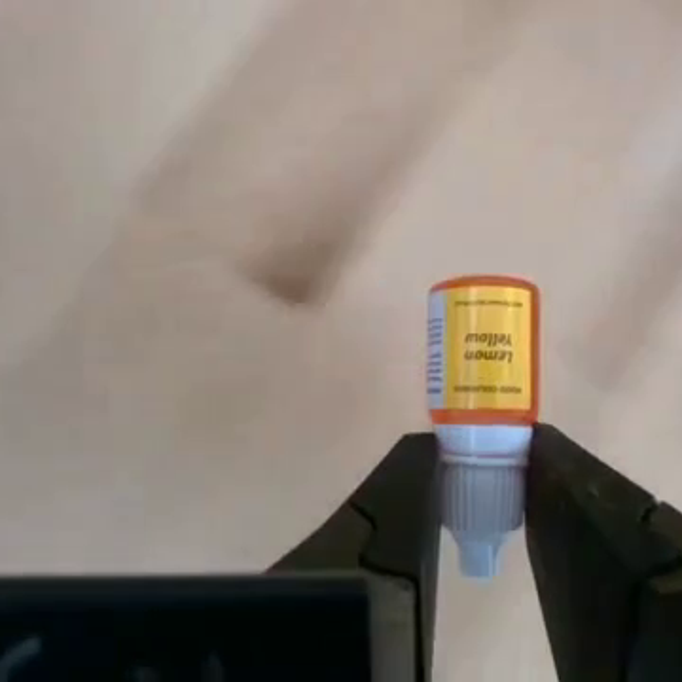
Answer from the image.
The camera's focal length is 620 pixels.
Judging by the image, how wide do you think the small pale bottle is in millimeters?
15
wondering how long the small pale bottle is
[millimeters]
47
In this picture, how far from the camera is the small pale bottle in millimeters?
93
